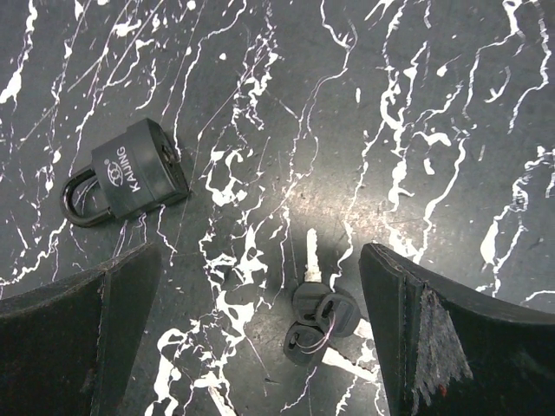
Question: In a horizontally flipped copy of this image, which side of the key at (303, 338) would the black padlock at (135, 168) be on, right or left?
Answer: right

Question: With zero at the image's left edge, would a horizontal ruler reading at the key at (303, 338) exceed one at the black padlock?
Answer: yes

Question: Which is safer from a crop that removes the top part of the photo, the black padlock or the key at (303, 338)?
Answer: the key

